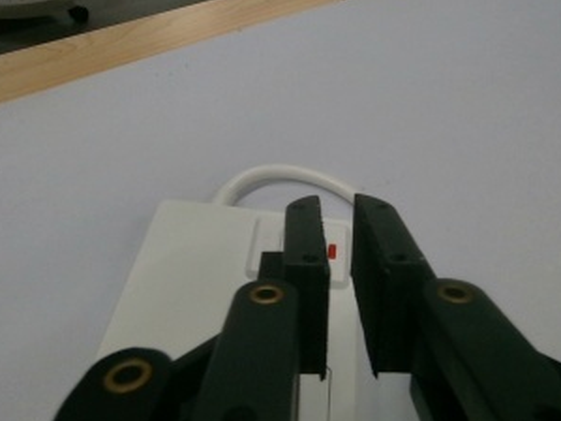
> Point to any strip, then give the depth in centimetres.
<186, 271>, 15.3cm
